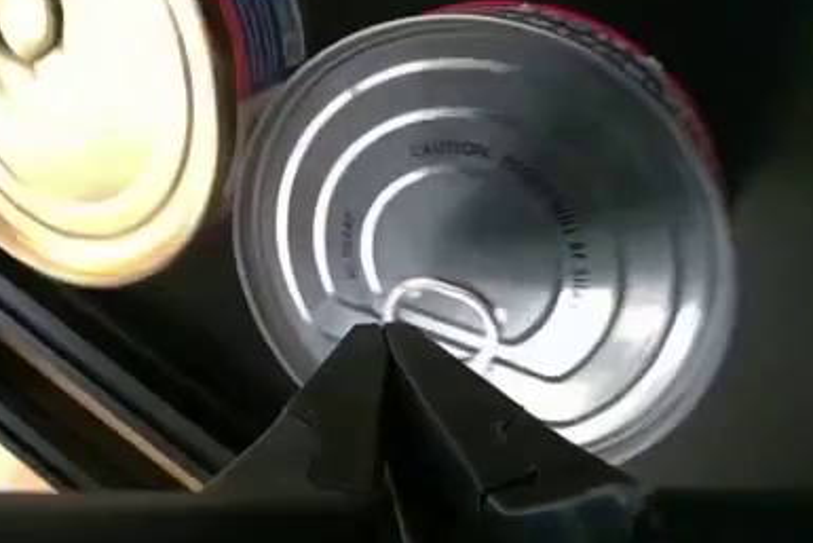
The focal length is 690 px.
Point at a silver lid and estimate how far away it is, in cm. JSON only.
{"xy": [478, 201], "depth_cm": 10.7}
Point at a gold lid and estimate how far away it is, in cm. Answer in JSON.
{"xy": [51, 43], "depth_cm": 12.6}
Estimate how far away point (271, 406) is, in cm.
19.4
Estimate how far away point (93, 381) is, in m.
0.20
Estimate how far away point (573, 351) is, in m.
0.11
